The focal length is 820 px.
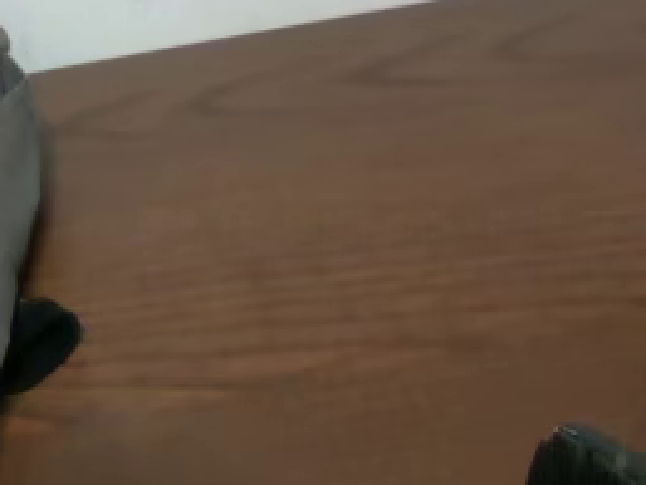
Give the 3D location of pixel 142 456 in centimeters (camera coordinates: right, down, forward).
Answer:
(-6.7, 7.9, 30.1)

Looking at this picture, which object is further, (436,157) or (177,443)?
(436,157)

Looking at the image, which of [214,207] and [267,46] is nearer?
[214,207]

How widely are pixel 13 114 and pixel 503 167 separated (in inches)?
10.30

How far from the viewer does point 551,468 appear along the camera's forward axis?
102mm

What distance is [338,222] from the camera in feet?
1.36

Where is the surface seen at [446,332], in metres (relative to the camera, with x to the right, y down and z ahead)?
(0.047, 0.036, 0.353)

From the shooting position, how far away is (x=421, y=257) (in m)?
0.39

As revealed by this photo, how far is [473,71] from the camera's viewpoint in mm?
537

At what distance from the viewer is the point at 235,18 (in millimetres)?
601

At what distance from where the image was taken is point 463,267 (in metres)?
0.39

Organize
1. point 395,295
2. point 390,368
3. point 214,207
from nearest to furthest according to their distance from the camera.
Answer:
1. point 390,368
2. point 395,295
3. point 214,207

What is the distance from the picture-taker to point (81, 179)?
0.45 meters

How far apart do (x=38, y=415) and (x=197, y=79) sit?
301mm

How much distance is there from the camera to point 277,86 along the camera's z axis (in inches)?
21.10

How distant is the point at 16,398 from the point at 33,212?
10.5cm

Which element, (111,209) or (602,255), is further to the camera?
(111,209)

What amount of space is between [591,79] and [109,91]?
30.3 cm

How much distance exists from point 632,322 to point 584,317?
17 millimetres

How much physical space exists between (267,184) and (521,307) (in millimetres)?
149

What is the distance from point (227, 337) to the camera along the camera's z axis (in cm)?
35.0

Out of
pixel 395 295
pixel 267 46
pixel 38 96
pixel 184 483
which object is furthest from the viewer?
pixel 267 46

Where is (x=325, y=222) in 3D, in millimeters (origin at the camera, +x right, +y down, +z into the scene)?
(-1, -10, 416)
